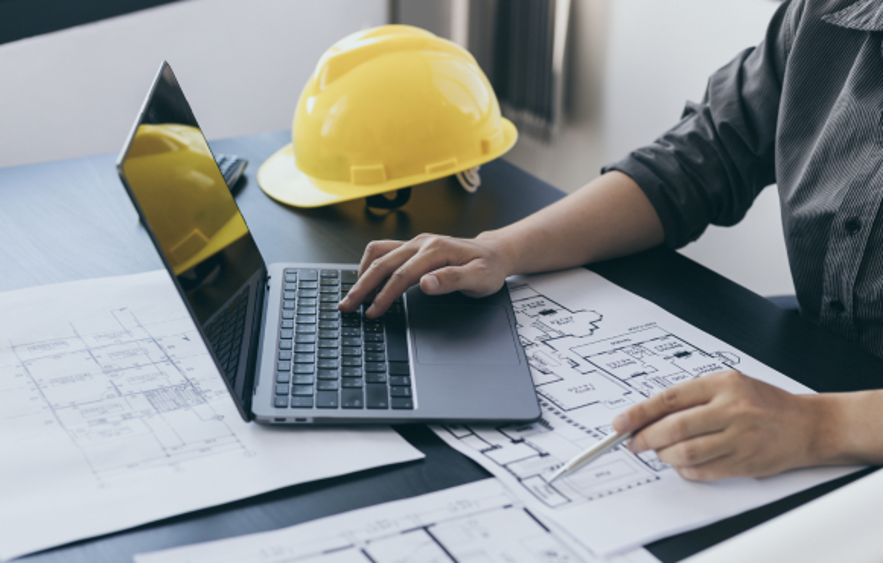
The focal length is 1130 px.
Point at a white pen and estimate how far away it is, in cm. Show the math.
Location: (591, 454)
Edge pixels: (548, 480), (632, 432)
Apparent size = sqrt((632 - 548)**2 + (480 - 432)**2) = 97 px
Actual size ~ 6.7 cm
Depth = focal length * actual size / apparent size = 1130 * 6.7 / 97 = 78.1 cm
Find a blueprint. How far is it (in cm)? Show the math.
Location: (583, 402)
Edge pixels: (510, 280), (708, 521)
Apparent size = sqrt((708 - 510)**2 + (521 - 280)**2) = 312 px
Actual size ~ 23.8 cm
Depth = focal length * actual size / apparent size = 1130 * 23.8 / 312 = 86.2 cm
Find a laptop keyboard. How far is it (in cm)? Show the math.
Location: (338, 349)
Edge pixels: (282, 288), (395, 408)
Apparent size = sqrt((395 - 282)**2 + (408 - 288)**2) = 165 px
Actual size ~ 13.1 cm
Depth = focal length * actual size / apparent size = 1130 * 13.1 / 165 = 89.7 cm
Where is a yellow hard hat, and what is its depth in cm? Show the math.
Location: (385, 120)
Edge pixels: (258, 172), (486, 81)
Apparent size = sqrt((486 - 258)**2 + (172 - 81)**2) = 245 px
Actual size ~ 25.9 cm
Depth = focal length * actual size / apparent size = 1130 * 25.9 / 245 = 119.5 cm
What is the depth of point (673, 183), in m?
1.13
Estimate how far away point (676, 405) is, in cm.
80.0
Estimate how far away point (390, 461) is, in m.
0.81
